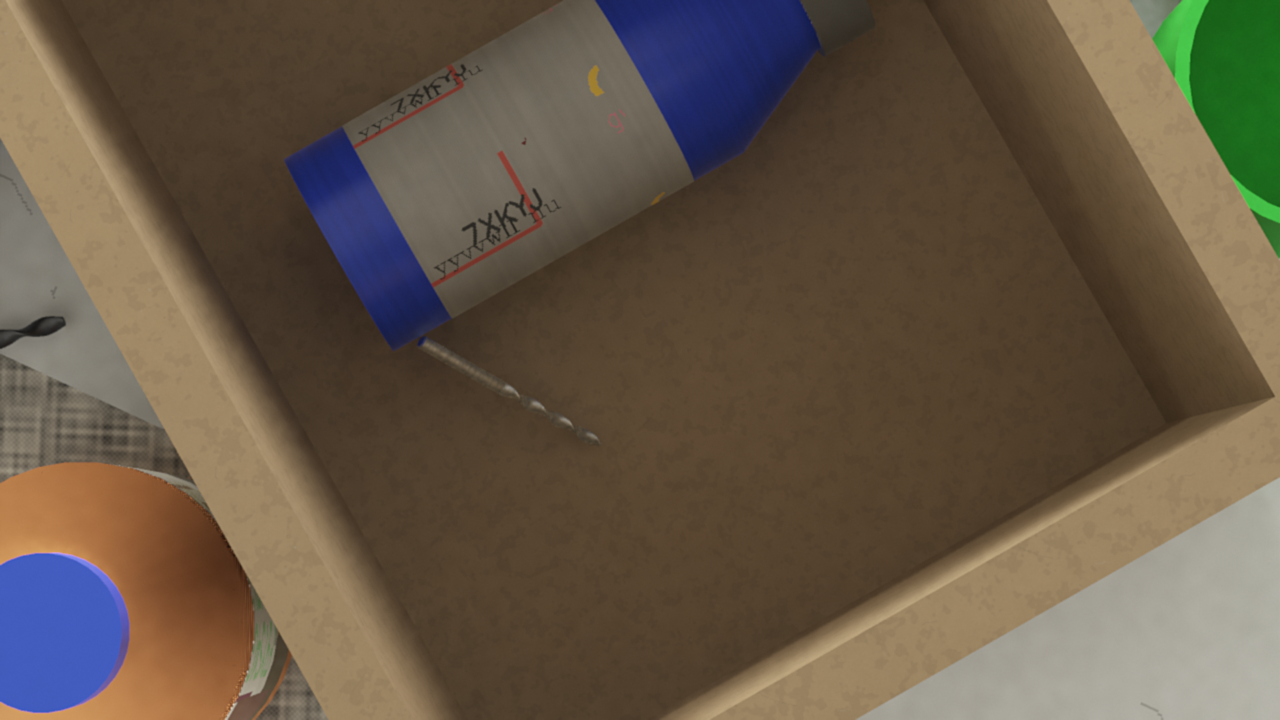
### Distance, the point at (965, 46) to the point at (798, 405)?
1. 9.1cm 2. 5.3cm
1.

### Let me check the distance from the point at (682, 173) to the point at (685, 77).
1. 5.3cm 2. 1.1cm 3. 0.5cm 4. 2.4cm
4.

### At what distance from the camera does the point at (685, 77) appear?
1. 51.4cm 2. 165.6cm 3. 28.6cm 4. 92.2cm
4.

